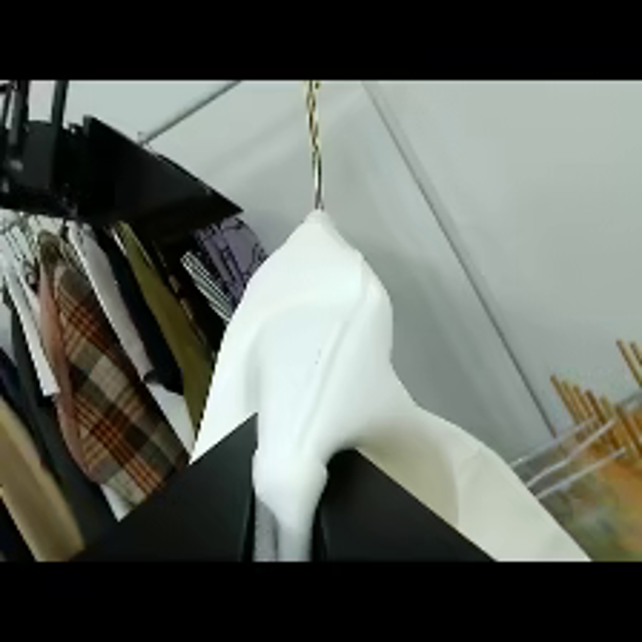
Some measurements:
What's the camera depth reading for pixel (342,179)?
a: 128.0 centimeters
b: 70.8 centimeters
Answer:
a: 128.0 centimeters
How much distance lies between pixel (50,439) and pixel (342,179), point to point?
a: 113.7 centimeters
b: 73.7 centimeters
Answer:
b: 73.7 centimeters
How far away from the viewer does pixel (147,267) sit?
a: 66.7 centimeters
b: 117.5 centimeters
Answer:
b: 117.5 centimeters
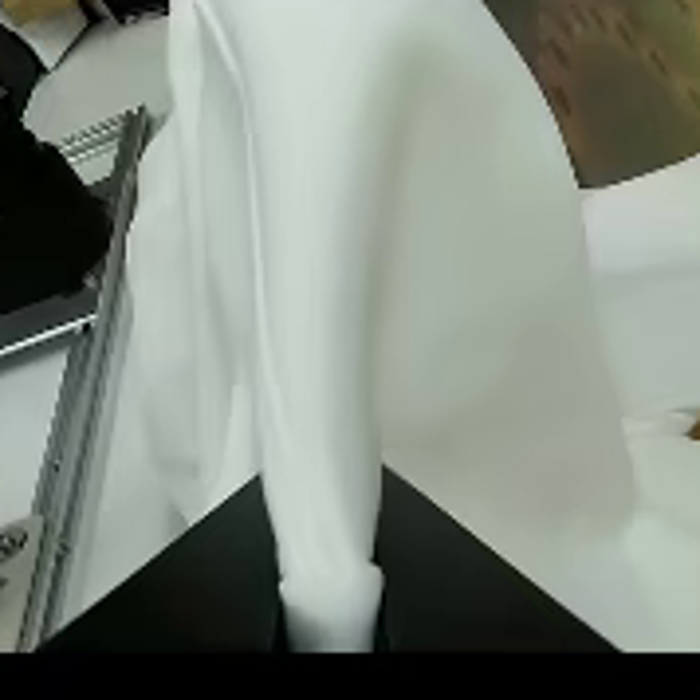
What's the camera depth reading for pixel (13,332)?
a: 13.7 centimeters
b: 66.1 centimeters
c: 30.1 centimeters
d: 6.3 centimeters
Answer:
b: 66.1 centimeters
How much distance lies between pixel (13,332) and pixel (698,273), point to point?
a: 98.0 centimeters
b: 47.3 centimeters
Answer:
b: 47.3 centimeters
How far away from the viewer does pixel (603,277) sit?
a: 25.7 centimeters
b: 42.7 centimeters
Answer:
b: 42.7 centimeters
